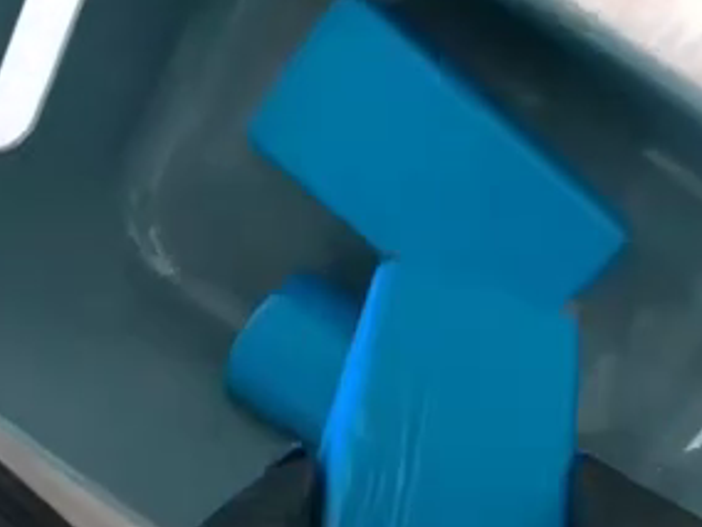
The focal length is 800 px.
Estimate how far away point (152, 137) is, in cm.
16.0
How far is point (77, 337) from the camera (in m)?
0.149
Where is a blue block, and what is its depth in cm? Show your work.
Position in the image: (374, 127)
Opposite edges: (292, 57), (572, 293)
Size in pixels = √((572 - 292)² + (293 - 57)²) = 366 px
Actual size ≈ 5.9 cm
Distance from the camera = focal length × actual size / size in pixels = 800 × 5.9 / 366 = 12.9 cm
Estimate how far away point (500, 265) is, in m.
0.131
